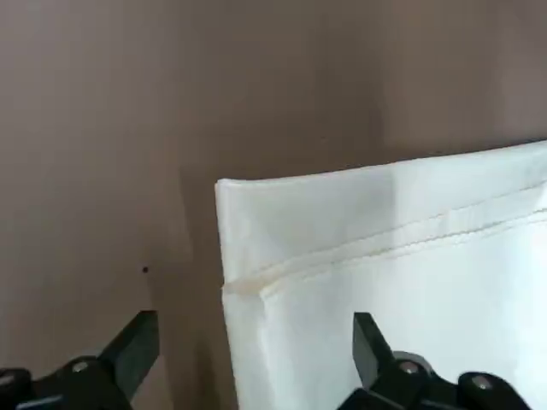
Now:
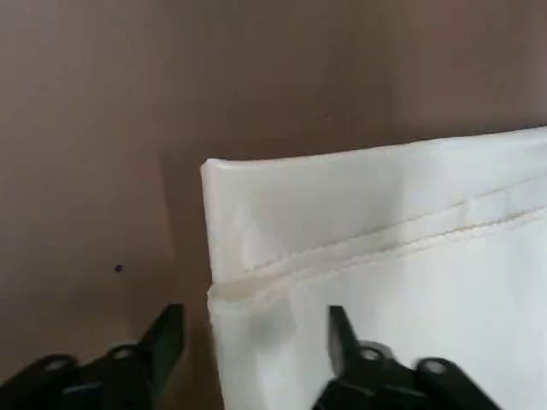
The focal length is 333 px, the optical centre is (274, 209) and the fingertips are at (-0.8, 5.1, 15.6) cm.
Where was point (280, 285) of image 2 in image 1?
[283, 283]
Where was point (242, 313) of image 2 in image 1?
[250, 306]
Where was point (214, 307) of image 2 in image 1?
[226, 300]
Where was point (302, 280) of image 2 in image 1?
[302, 279]
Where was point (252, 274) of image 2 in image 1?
[258, 274]
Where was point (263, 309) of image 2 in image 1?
[268, 303]
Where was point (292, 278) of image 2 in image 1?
[294, 277]
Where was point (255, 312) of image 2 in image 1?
[261, 306]
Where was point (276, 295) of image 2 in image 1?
[279, 291]
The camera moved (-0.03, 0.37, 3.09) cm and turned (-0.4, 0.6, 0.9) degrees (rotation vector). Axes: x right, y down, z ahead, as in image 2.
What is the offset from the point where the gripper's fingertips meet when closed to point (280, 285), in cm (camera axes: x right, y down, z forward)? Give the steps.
In image 1: (283, 283)
Lens distortion: small
Without the rotation = (283, 283) rotated by (0.4, -0.6, -0.9) degrees = (281, 280)
Shift in y = 280 - 285 = -5 px, too small to triangulate
Depth ≈ 17.3 cm
Right of the camera = (x - centre x) * depth / focal length = (280 - 274) * 17.3 / 333 = 0.3 cm
Down from the camera = (y - centre y) * depth / focal length = (285 - 209) * 17.3 / 333 = 3.9 cm
From the fingertips = (right, down, depth) - fingertips = (0.3, 3.9, 17.3) - (-0.8, 5.1, 15.6) = (1.1, -1.2, 1.7) cm
Between the fingers? no
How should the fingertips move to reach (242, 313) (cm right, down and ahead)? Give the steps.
In image 1: (250, 306)
Lens distortion: small
Without the rotation = (250, 306) rotated by (0.4, -0.6, -0.9) degrees = (248, 304)
Shift in y = 304 - 313 = -9 px, too small to triangulate
Depth ≈ 16.5 cm
Right of the camera = (x - centre x) * depth / focal length = (242 - 274) * 16.5 / 333 = -1.6 cm
Down from the camera = (y - centre y) * depth / focal length = (313 - 209) * 16.5 / 333 = 5.2 cm
From the fingertips = (right, down, depth) - fingertips = (-1.6, 5.2, 16.5) - (-0.8, 5.1, 15.6) = (-0.8, 0.1, 0.9) cm
Between the fingers? maybe
